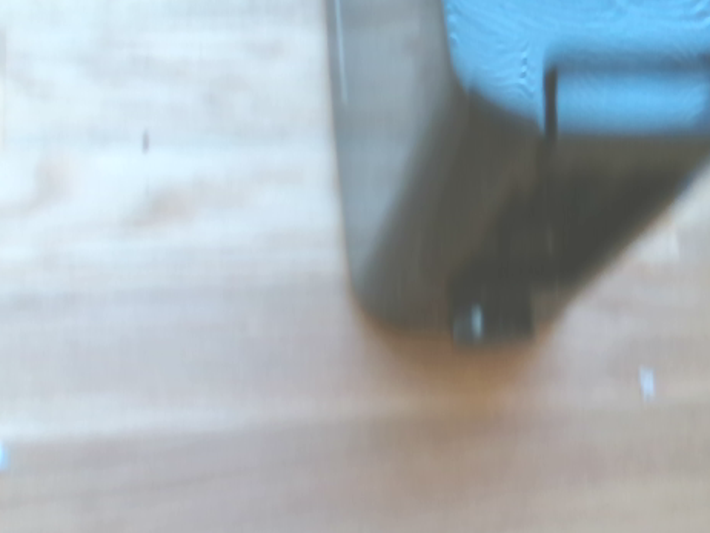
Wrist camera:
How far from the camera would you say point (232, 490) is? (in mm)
Somewhere near 319 mm.

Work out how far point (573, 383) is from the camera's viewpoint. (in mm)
Somewhere near 344 mm.

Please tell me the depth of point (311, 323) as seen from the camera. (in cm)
I'd estimate 33.4 cm.

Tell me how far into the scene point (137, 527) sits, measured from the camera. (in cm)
Maybe 31.4 cm.

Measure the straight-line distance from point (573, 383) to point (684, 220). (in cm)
roughly 7.9 cm

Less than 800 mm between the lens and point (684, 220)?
Yep

